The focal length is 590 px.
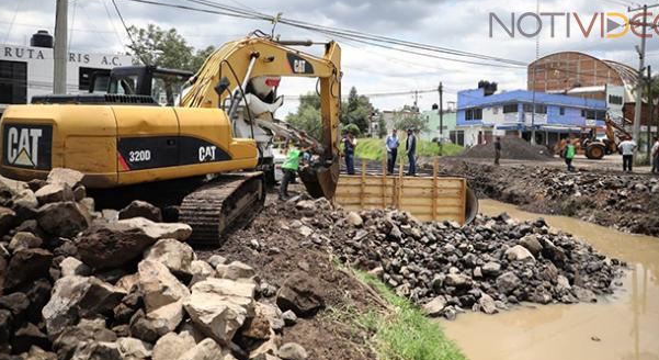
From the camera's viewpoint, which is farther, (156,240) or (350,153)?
(350,153)

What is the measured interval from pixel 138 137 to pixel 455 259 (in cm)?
531

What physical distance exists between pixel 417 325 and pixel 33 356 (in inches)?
143

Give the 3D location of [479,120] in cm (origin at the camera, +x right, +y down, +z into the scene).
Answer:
(1346, -536, 5292)

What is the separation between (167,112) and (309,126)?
44228 mm

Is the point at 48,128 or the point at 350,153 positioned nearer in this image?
the point at 48,128

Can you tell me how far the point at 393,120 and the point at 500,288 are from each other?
55436 millimetres

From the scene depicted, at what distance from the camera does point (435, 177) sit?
43.2ft

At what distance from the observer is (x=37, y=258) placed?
4016 millimetres

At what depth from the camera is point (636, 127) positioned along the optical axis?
3169 centimetres

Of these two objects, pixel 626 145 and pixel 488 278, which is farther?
pixel 626 145

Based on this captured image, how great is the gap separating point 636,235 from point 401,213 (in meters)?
8.52

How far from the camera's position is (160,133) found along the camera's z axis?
6.07 meters

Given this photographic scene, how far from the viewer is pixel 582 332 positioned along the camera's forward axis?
25.9 ft

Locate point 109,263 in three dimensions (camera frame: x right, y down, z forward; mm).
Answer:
(-1583, 602, 4256)

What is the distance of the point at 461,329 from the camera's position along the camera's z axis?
7.68 metres

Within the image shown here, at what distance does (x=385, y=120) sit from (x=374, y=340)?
6548cm

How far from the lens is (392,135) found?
1755cm

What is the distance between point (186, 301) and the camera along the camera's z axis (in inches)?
152

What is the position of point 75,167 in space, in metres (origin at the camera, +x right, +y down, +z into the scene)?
(-2.42, -0.12, 5.65)

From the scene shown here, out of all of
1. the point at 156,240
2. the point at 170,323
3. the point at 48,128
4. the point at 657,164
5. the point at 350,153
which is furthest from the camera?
the point at 657,164

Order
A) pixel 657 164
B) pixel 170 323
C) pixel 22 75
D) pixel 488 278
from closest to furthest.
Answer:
pixel 170 323 → pixel 488 278 → pixel 657 164 → pixel 22 75

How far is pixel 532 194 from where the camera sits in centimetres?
2061
